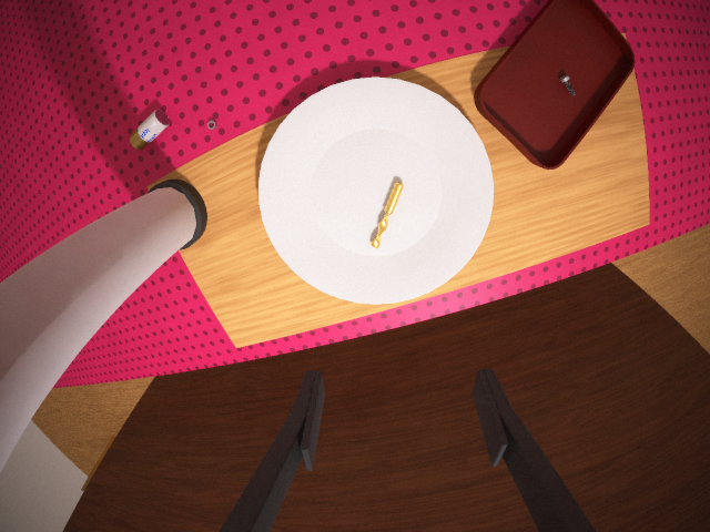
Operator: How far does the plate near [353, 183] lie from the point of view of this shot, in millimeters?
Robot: Around 361 mm.
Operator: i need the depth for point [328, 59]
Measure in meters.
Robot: I'd estimate 0.307 m.
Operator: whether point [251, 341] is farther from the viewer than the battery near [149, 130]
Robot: Yes.
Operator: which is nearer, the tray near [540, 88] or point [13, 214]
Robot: Going with the tray near [540, 88].
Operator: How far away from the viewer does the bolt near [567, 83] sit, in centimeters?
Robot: It's 28.5 cm away.
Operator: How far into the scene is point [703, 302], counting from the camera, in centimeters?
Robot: Depth: 124.9 cm.
